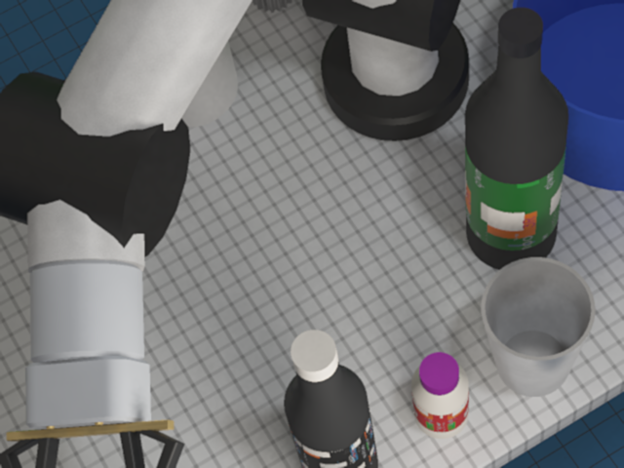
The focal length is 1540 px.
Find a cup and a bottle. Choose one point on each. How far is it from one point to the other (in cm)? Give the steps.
Cup: at (536, 323), depth: about 124.1 cm
Bottle: at (515, 149), depth: about 111.0 cm
Difference across the image: about 13.7 cm
Depth difference = 124.1 - 111.0 = 13.1 cm
Straight-line distance = sqrt(difference across the image^2 + depth difference^2) = sqrt(13.7^2 + 13.1^2) = 19.0 cm
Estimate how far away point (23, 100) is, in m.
0.990
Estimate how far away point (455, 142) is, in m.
1.342
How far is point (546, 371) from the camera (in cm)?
116.0
